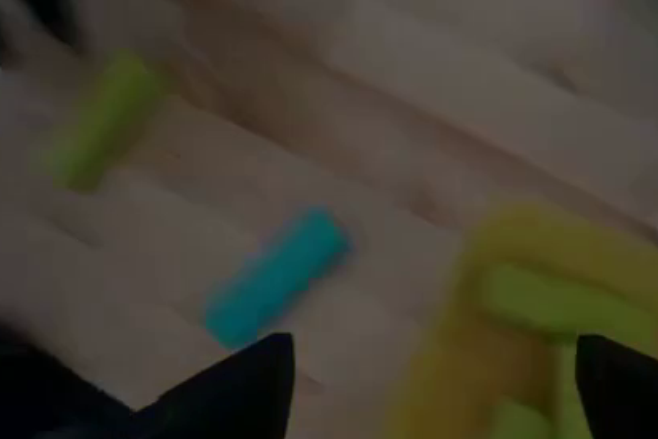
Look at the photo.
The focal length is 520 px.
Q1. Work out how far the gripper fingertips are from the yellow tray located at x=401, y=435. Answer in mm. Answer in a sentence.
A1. Measured from the fingertips, the yellow tray located at x=401, y=435 is 144 mm away.

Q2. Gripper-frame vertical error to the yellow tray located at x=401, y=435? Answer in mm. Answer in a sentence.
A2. For the arm to point straight at the yellow tray located at x=401, y=435, its up/down shift in the gripper frame is 103 mm down.

